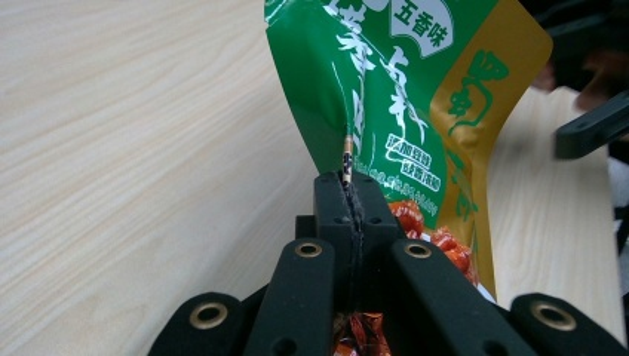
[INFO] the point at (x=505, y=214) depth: 9 inches
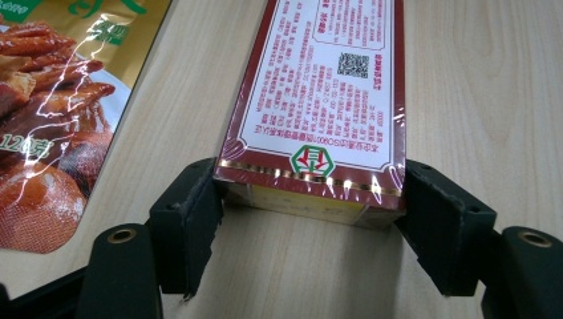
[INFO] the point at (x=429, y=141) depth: 5 inches
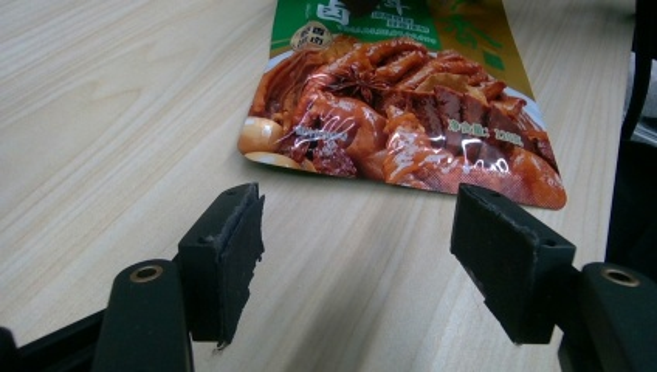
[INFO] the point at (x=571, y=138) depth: 7 inches
